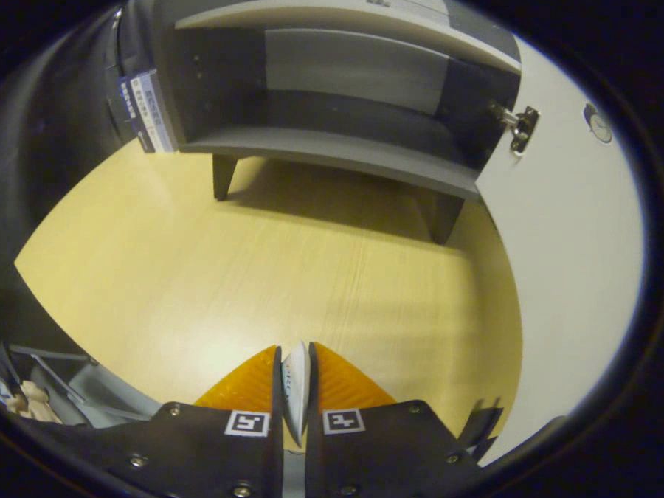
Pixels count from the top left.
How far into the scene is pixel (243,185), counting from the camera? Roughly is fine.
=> In this image, the depth of pixel (243,185) is roughly 33 cm.
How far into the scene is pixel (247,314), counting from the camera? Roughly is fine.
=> In this image, the depth of pixel (247,314) is roughly 22 cm.
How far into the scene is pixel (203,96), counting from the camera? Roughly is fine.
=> In this image, the depth of pixel (203,96) is roughly 20 cm.
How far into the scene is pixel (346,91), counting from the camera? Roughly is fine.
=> In this image, the depth of pixel (346,91) is roughly 36 cm.
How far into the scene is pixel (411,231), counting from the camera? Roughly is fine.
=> In this image, the depth of pixel (411,231) is roughly 30 cm.
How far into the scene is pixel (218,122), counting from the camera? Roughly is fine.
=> In this image, the depth of pixel (218,122) is roughly 24 cm.
